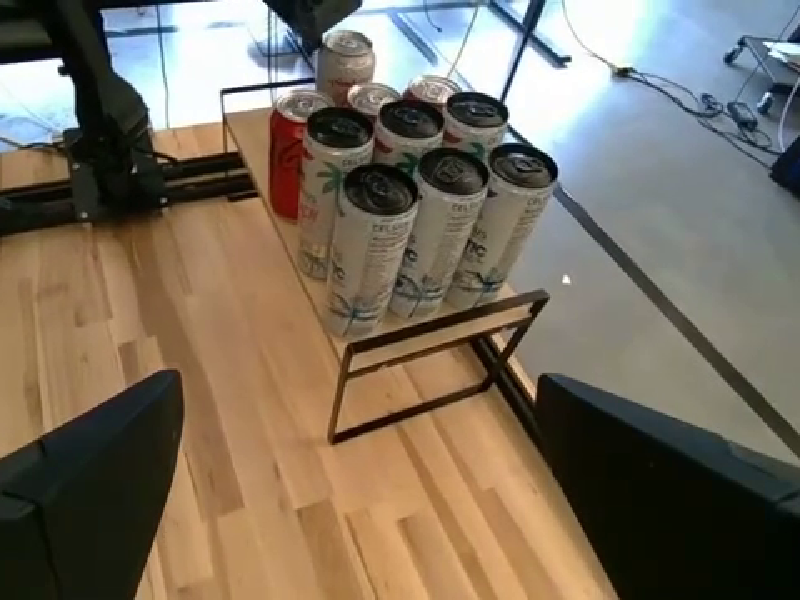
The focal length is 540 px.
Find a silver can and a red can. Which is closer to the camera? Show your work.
Silver can: at (339, 132), depth ≈ 42.8 cm
Red can: at (295, 107), depth ≈ 50.1 cm
Comparison: 42.8 < 50.1
Answer: silver can
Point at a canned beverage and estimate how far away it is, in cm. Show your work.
Position in the image: (375, 202)
Edges: (332, 245), (401, 256)
Apparent span = √((401 - 332)² + (256 - 245)²) = 70 px
True span ≈ 5.3 cm
Distance from the camera = focal length × true span / apparent span = 540 × 5.3 / 70 = 40.9 cm
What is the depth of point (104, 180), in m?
0.73
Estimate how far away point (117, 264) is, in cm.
71.0
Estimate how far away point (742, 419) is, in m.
1.65
